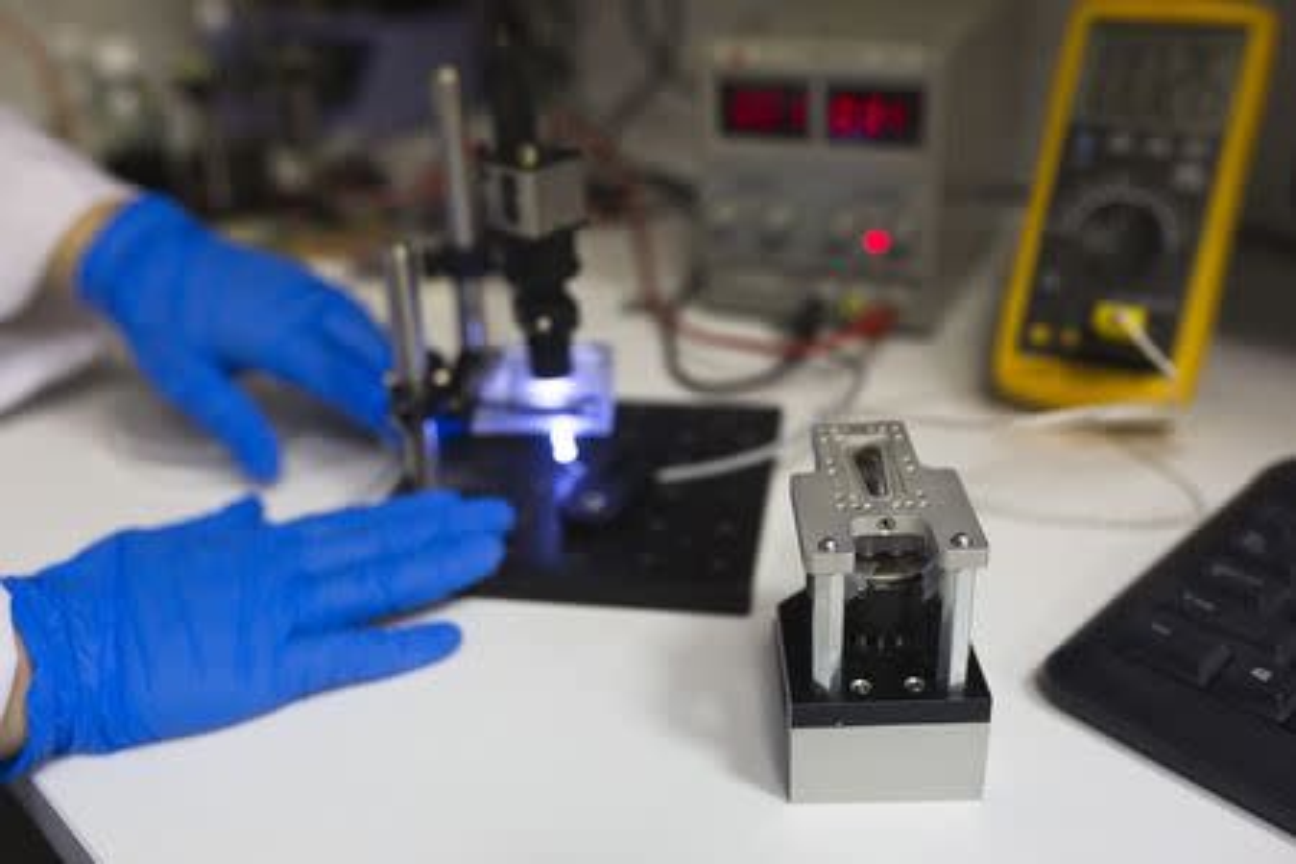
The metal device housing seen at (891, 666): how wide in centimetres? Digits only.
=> 6.3
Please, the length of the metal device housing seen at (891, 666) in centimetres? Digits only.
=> 12.5
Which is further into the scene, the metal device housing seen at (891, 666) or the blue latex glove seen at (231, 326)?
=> blue latex glove
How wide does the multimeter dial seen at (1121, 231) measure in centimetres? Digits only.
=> 5.4
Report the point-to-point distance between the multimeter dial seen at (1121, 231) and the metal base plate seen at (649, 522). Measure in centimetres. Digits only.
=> 25.5
